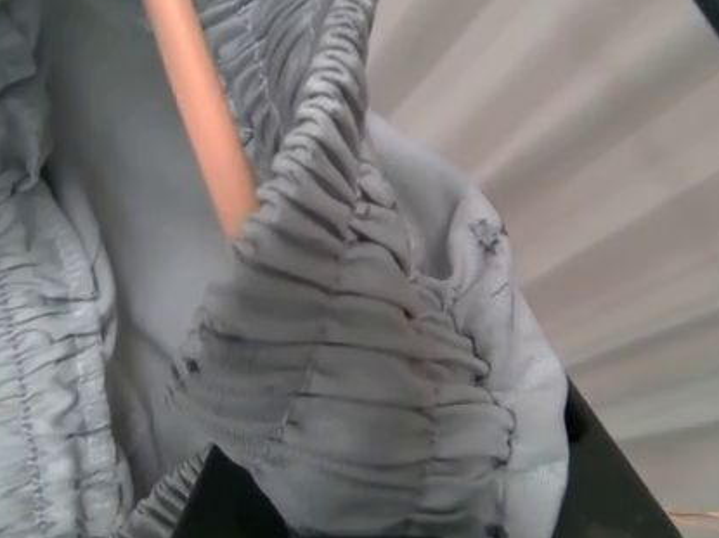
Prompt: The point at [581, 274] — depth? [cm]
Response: 113.9

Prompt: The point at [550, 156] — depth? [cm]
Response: 111.8

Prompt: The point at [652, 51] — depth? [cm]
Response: 93.8

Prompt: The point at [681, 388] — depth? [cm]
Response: 105.0

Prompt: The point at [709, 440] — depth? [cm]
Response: 104.1

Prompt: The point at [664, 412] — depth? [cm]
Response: 108.7

